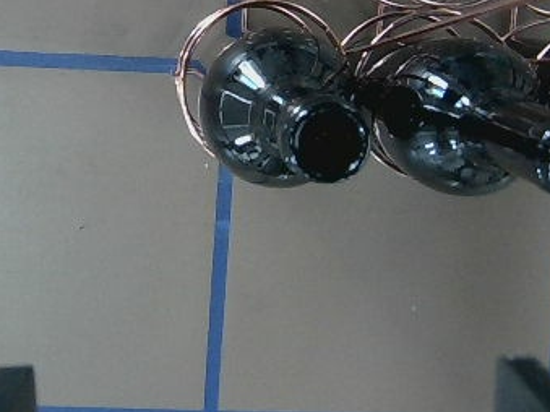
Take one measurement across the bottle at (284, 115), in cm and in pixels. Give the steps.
Actual size: about 6.8 cm
Opposite edges: (284, 30), (284, 185)
Size in the image = 185 - 30 = 155 px
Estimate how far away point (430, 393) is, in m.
0.516
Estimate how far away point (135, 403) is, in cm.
50.6
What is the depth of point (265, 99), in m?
0.294
